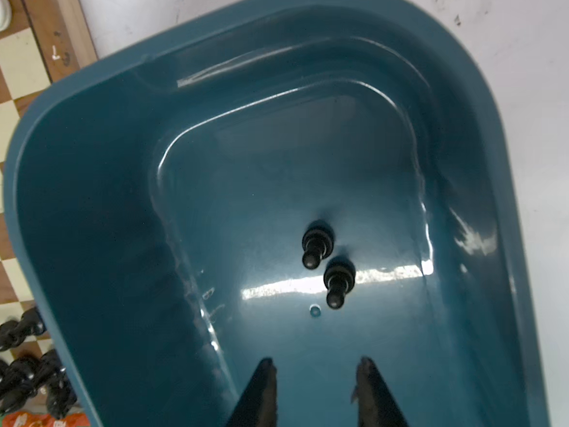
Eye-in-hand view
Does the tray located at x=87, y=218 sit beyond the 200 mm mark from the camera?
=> no
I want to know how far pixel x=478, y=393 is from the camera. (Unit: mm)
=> about 160 mm
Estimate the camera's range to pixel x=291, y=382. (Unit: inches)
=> about 7.6 in
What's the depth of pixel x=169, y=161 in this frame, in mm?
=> about 170 mm
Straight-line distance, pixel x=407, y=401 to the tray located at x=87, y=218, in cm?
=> about 17.6 cm
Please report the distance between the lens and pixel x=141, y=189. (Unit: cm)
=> about 16.1 cm
